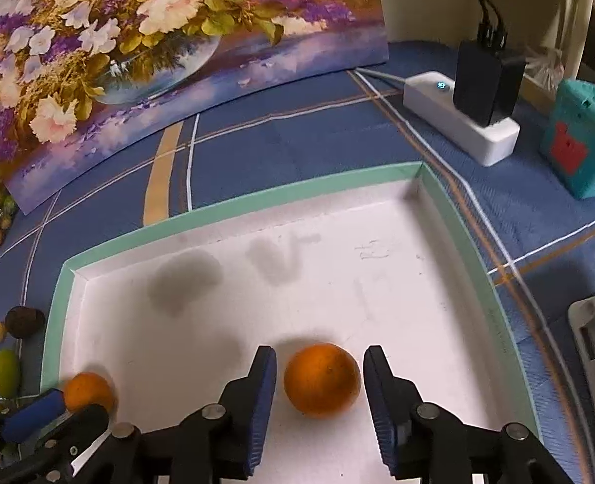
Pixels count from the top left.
Depth-wise, of pixel column 342, row 328 and pixel column 509, row 352, the nearer is pixel column 509, row 352.
The scene depth at pixel column 407, row 412 is 71 millimeters.
Pixel column 87, row 186 is more remote from the camera than pixel column 423, row 217 by 128 millimeters.
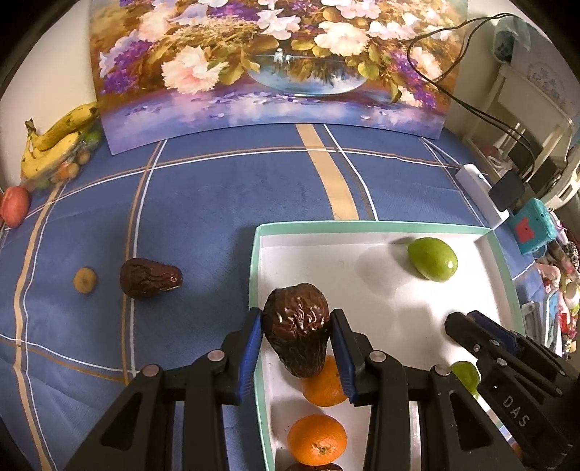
Depth-wise, of pixel column 361, row 78 and pixel column 148, row 291, the nearer is pixel column 148, row 291.
The scene depth at pixel column 442, row 161 is 303 millimeters.
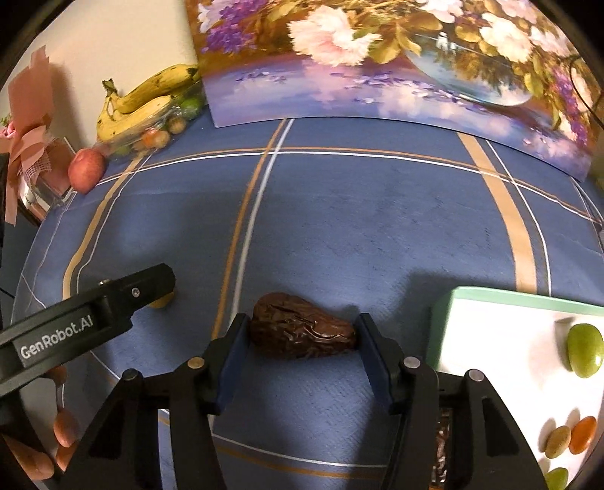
Depth-wise, of pixel column 480, row 222 and pixel column 221, row 387, the nearer is pixel column 221, row 387.
The scene depth at pixel column 479, row 310 is 101 millimeters.
